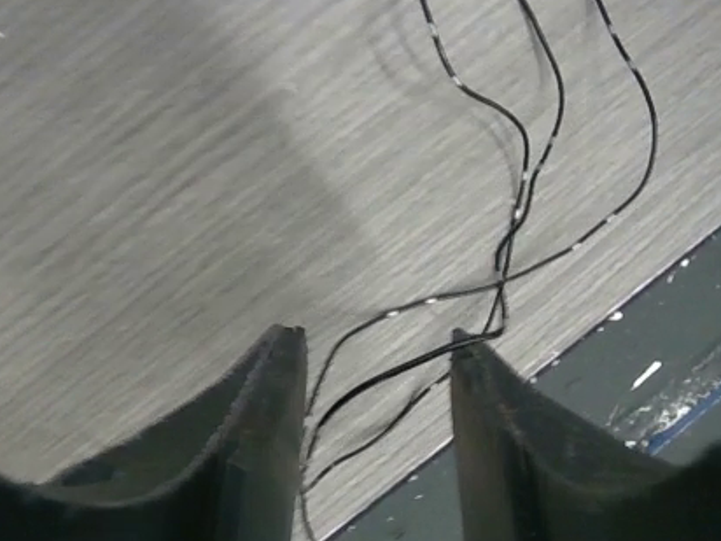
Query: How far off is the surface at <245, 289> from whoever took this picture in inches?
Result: 7.6 inches
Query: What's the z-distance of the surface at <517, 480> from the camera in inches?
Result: 3.0 inches
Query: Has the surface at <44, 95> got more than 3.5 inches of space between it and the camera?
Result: Yes
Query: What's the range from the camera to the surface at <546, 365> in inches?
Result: 9.1 inches
